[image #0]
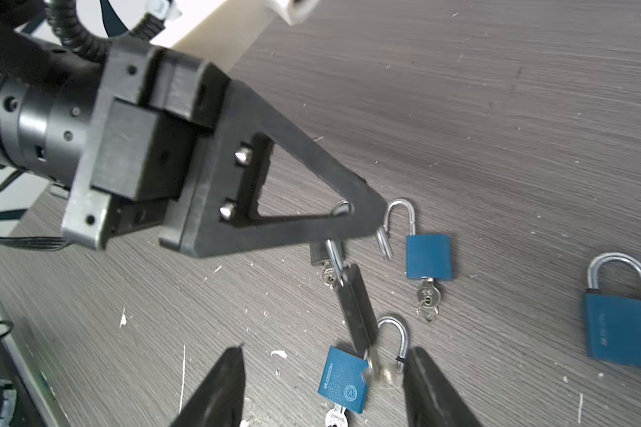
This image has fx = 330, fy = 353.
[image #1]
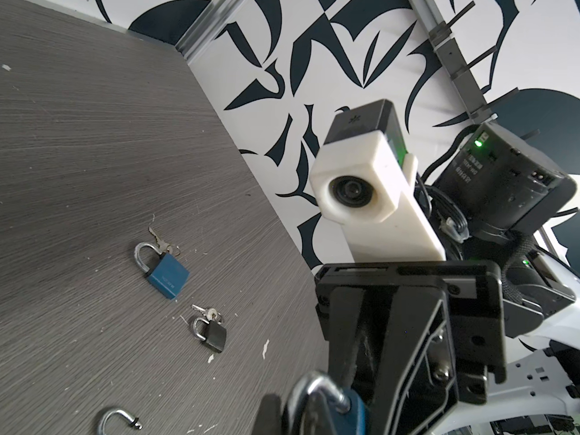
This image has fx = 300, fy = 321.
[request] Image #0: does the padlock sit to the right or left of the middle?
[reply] right
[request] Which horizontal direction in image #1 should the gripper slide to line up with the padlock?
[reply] left
